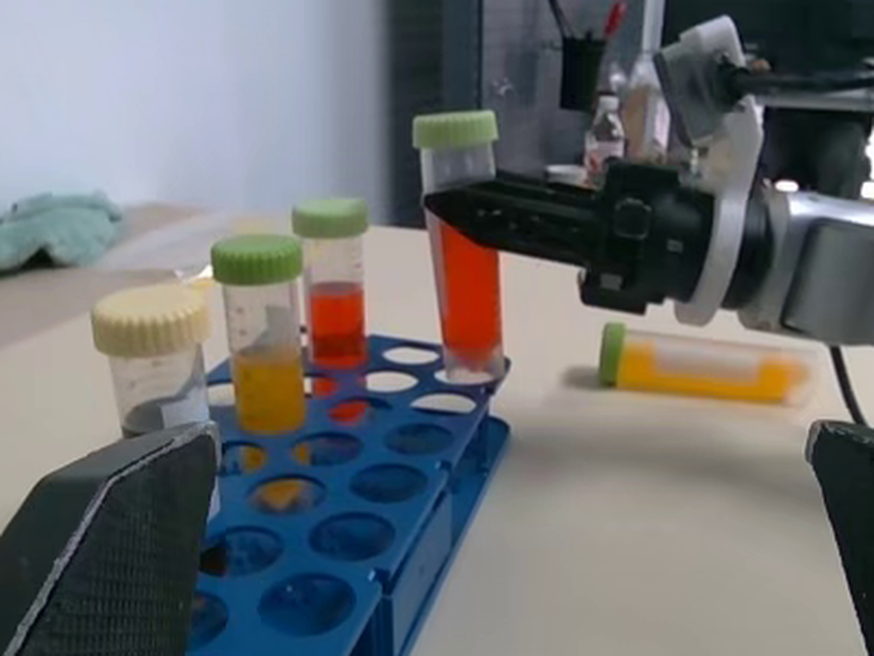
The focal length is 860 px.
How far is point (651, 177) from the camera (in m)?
0.338
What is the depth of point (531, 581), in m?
0.321
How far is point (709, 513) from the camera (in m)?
0.360
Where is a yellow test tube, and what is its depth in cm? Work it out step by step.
Position in the image: (640, 361)
Opposite edges: (602, 352), (808, 385)
Size in the image = √((808 − 602)² + (385 − 352)²) = 209 px
Real size ≈ 11.3 cm
Distance = focal length × real size ÷ size in the image = 860 × 11.3 ÷ 209 = 46.5 cm
